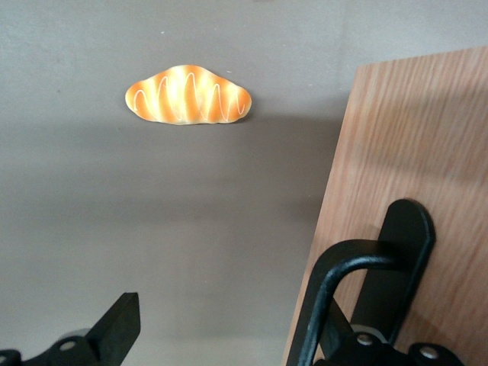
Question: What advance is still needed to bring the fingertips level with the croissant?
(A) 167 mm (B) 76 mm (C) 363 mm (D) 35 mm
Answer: (A)

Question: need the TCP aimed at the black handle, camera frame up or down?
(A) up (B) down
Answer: (A)

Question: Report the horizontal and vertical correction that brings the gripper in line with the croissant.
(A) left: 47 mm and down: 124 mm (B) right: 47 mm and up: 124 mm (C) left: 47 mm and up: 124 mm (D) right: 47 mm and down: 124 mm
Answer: (C)

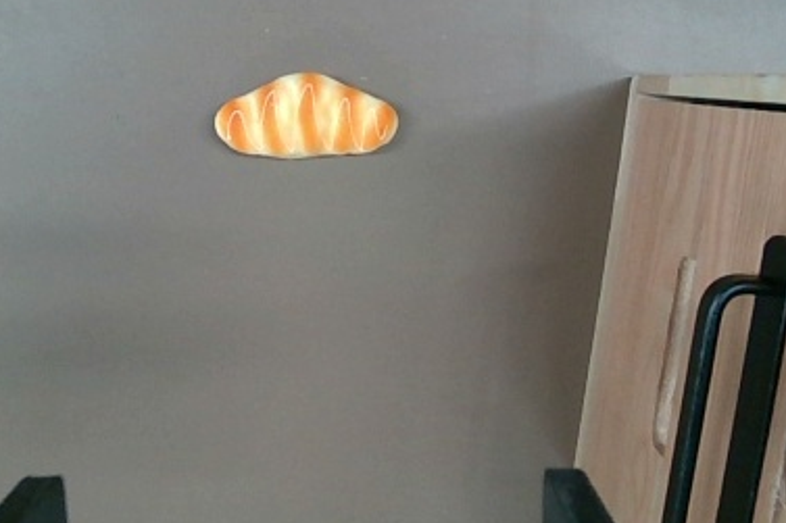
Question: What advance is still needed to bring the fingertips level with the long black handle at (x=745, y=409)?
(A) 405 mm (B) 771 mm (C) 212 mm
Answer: (C)

